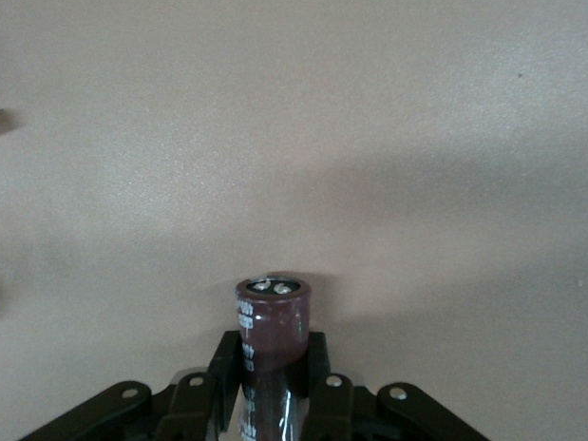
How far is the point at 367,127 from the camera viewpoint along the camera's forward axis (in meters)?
0.156

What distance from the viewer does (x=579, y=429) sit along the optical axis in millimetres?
161

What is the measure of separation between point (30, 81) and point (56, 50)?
0.018 meters

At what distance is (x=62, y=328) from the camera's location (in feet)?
0.590

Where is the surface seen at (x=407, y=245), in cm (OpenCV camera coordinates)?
(4.9, 1.1, 16.0)

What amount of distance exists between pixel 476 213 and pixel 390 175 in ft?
0.130

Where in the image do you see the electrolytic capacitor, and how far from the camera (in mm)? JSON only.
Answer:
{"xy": [272, 360], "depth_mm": 135}

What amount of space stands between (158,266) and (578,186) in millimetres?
186

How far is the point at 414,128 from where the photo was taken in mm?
154

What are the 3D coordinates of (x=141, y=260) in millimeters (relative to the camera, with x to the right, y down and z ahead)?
(-71, 19, 172)

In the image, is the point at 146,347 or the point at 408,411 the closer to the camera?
the point at 408,411

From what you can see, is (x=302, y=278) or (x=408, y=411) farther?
(x=302, y=278)

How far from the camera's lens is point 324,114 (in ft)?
0.515

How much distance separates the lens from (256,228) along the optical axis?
0.541ft

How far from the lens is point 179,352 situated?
17.5 cm

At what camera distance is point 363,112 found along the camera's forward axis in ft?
0.509

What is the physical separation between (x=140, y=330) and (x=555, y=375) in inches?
7.52

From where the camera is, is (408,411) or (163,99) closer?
(408,411)
